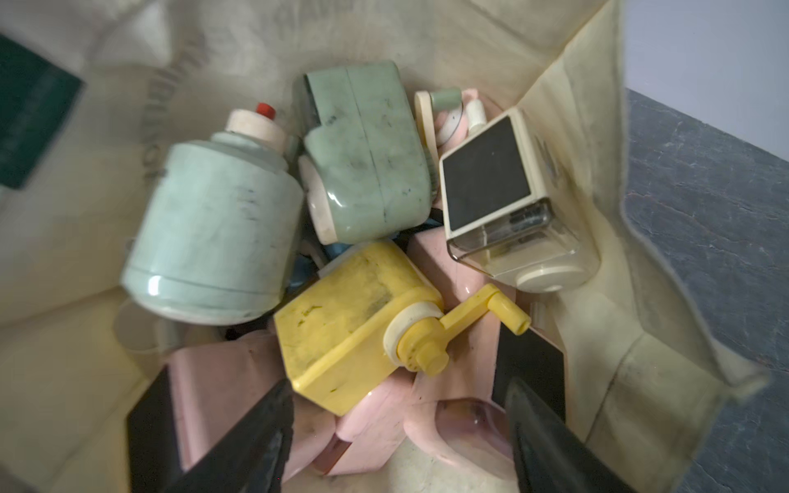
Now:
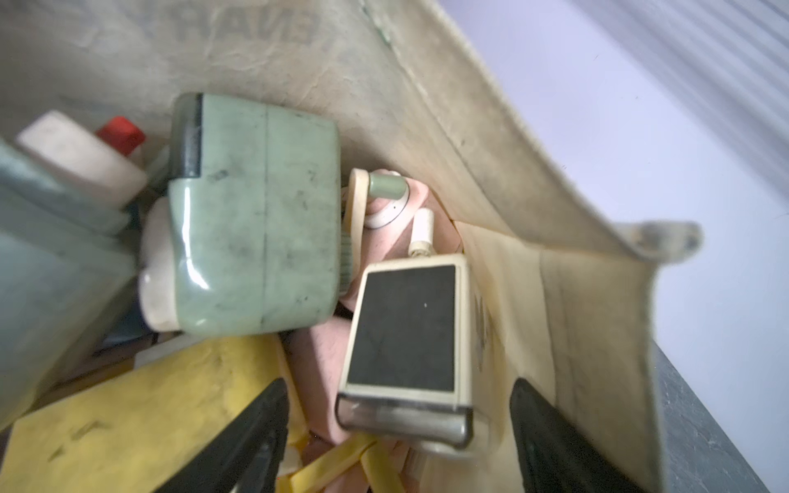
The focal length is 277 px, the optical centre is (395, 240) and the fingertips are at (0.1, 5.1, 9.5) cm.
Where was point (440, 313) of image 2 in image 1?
[506, 151]
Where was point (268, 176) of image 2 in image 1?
[360, 112]
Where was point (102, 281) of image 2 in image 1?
[295, 193]
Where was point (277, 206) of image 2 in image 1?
[372, 129]
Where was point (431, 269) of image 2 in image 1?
[490, 129]
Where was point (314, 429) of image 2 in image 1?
[446, 298]
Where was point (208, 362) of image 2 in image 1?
[361, 263]
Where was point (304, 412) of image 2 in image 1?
[431, 287]
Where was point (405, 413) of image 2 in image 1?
[501, 230]
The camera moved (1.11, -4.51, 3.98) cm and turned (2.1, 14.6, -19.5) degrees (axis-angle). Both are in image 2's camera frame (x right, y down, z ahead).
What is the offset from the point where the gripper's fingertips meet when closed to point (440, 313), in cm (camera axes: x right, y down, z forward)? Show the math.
Same point in image 1: (506, 151)
Lens distortion: small, but non-square pixels can throw off triangulation
Depth by eye ≈ 10.1 cm
Right of the camera ≈ 1.7 cm
Down from the camera ≈ 2.5 cm
From the fingertips = (right, down, depth) - fingertips = (1.7, 2.5, 10.1) - (0.1, 5.1, 9.5) = (1.6, -2.6, 0.6) cm
Between the fingers? no
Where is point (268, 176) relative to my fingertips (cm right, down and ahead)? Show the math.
Same point in image 1: (360, 112)
Lens distortion: small, but non-square pixels can throw off triangulation
Depth by eye ≈ 10.5 cm
Right of the camera = (x - centre x) · depth / focal length = (268 - 395) · 10.5 / 277 = -4.8 cm
Down from the camera = (y - centre y) · depth / focal length = (176 - 240) · 10.5 / 277 = -2.4 cm
From the fingertips = (right, down, depth) - fingertips = (-4.8, -2.4, 10.5) - (0.1, 5.1, 9.5) = (-4.9, -7.5, 1.0) cm
Between the fingers? no
